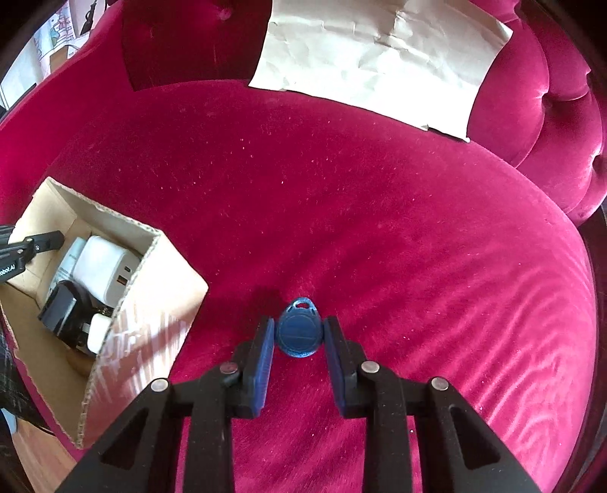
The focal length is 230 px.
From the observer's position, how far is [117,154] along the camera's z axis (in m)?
0.201

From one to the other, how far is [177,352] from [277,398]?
6.8cm

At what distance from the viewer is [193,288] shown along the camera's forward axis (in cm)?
12.6

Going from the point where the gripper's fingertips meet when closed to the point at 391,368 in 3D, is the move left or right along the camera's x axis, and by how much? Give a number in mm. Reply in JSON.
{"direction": "right", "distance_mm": 56}

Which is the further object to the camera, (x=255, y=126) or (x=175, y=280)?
(x=255, y=126)

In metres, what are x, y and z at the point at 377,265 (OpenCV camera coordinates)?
(0.053, 0.001, 0.151)

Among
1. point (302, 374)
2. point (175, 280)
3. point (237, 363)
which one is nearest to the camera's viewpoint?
point (237, 363)

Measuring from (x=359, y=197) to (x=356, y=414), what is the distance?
0.496ft

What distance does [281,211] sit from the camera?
0.543 ft

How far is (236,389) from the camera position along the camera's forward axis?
69 millimetres

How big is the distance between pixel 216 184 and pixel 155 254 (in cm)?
11.1

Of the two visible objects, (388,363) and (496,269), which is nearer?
(388,363)

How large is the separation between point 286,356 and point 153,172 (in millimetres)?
205

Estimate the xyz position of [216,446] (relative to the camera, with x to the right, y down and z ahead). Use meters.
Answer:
(-0.021, 0.045, 0.042)

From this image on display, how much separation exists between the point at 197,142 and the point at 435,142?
10.35 inches

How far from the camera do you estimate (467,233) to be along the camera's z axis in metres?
0.163

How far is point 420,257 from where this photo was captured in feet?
0.505

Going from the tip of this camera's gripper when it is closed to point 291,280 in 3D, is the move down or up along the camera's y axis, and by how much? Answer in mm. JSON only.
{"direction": "up", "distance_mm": 26}

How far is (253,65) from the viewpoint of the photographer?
0.262 m

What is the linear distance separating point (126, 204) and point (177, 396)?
19.0 cm

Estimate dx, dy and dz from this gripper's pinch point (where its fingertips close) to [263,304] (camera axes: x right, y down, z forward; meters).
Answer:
(-0.024, -0.011, 0.012)

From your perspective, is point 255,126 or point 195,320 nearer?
point 195,320

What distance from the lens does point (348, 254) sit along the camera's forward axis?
0.154m

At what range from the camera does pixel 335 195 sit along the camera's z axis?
172mm

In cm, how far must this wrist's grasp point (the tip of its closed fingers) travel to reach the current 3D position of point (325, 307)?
2.1

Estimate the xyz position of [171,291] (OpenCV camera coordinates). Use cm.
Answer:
(-6.4, 1.4, 10.3)

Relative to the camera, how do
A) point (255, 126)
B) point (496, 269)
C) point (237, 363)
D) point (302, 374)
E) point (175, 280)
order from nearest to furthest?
point (237, 363)
point (175, 280)
point (302, 374)
point (496, 269)
point (255, 126)
